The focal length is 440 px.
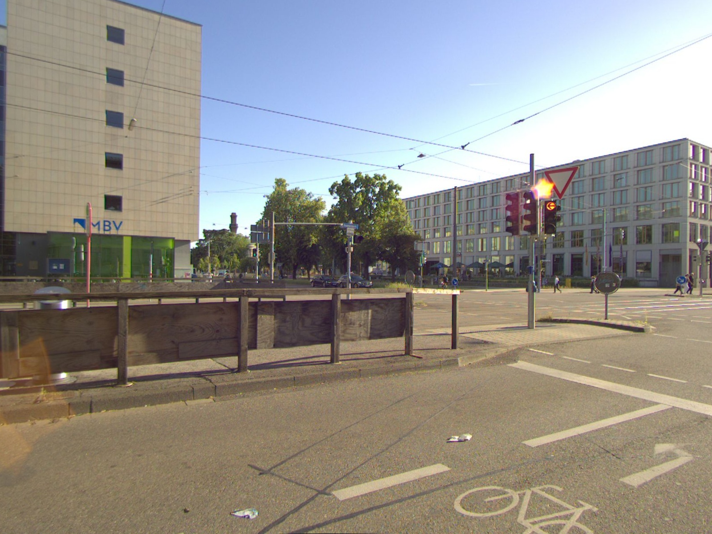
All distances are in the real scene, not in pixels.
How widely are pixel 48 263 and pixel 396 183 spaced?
49.4 meters

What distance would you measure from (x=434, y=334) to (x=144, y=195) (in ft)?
110

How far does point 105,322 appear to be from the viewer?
485 cm

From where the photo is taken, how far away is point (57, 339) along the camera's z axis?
15.0 feet

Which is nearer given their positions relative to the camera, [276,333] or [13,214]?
[276,333]

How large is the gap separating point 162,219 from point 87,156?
7204 millimetres

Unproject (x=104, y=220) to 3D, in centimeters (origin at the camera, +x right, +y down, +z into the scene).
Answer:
(-2035, -363, 3439)

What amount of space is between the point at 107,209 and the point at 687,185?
279 feet

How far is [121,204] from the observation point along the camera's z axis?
35081 mm

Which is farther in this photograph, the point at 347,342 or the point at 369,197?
the point at 369,197

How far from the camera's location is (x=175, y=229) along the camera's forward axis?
123 feet

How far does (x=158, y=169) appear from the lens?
3663cm

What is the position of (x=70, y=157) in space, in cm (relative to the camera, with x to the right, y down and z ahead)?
(-2231, -824, 3308)

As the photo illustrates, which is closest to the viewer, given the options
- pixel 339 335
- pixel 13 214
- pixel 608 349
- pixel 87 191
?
pixel 339 335

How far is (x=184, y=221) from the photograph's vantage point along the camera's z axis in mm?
37822

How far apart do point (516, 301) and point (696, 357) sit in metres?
13.7

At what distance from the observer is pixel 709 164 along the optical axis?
78.3 meters

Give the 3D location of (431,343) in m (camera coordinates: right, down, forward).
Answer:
(1.39, 1.36, 8.15)

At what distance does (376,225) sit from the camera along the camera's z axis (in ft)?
200

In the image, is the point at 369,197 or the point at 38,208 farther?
the point at 369,197

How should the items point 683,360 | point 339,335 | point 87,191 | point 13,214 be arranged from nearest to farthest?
point 339,335 → point 683,360 → point 13,214 → point 87,191

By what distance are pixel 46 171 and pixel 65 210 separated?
3003mm

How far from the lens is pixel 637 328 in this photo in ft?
38.6
